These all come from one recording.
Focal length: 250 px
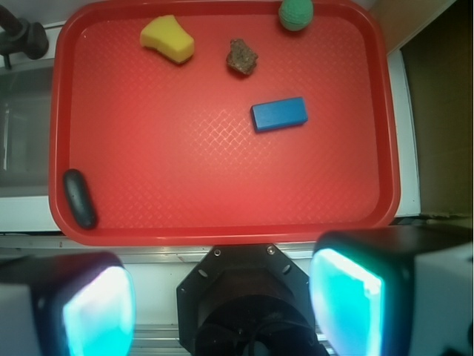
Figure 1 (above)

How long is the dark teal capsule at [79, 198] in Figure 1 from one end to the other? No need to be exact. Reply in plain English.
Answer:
My estimate is 7 centimetres.
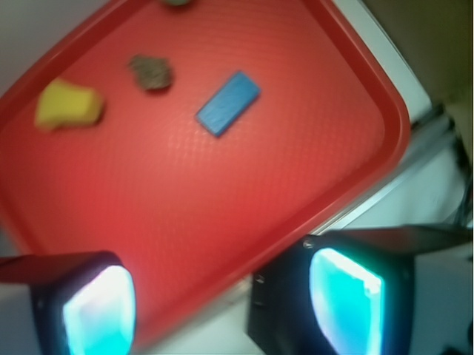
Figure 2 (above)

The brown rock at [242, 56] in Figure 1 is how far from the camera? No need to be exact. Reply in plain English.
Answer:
Approximately 28 centimetres.
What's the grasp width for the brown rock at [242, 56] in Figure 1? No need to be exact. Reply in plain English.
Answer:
Best guess: 3 centimetres.
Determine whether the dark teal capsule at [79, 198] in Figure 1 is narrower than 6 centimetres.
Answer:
Yep.
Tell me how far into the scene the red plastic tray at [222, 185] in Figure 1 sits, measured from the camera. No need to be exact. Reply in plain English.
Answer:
29 centimetres or so.
